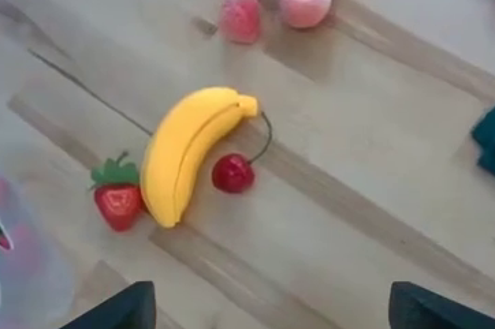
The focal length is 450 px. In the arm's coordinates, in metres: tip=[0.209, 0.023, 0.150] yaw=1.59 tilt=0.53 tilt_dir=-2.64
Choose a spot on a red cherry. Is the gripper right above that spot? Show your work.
Red cherry: pixel (233, 174)
Spot straight below the gripper: (334, 284)
Offset right in the picture ≈ -0.057 m
Offset up in the picture ≈ 0.066 m
Picture right, in the arm's axes = (cos(yaw), sin(yaw)) = (cos(1.59), sin(1.59)) = (-0.019, 1.000)
Picture up, in the arm's axes = (-sin(yaw), cos(yaw)) = (-1.000, -0.019)
Move = offset right * picture right + offset up * picture up = -0.057 * (-0.019, 1.000) + 0.066 * (-1.000, -0.019) = (-0.065, -0.058) m
New position = tip + move = (0.209, 0.023) + (-0.065, -0.058) = (0.144, -0.035) m
Length of the move = sqrt((-0.065)^2 + (-0.058)^2) = 0.087 m
Lined up (within 0.02 m)? 0.087 >= 0.02, so no
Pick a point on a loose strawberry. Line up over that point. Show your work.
Loose strawberry: pixel (118, 201)
Spot straight below the gripper: (334, 284)
Offset right in the picture ≈ -0.127 m
Offset up in the picture ≈ 0.050 m
Picture right, in the arm's axes = (cos(yaw), sin(yaw)) = (cos(1.59), sin(1.59)) = (-0.019, 1.000)
Picture up, in the arm's axes = (-sin(yaw), cos(yaw)) = (-1.000, -0.019)
Move = offset right * picture right + offset up * picture up = -0.127 * (-0.019, 1.000) + 0.050 * (-1.000, -0.019) = (-0.048, -0.128) m
New position = tip + move = (0.209, 0.023) + (-0.048, -0.128) = (0.161, -0.105) m
Length of the move = sqrt((-0.048)^2 + (-0.128)^2) = 0.137 m
Already lined up (within 0.02 m)? 0.137 >= 0.02, so no
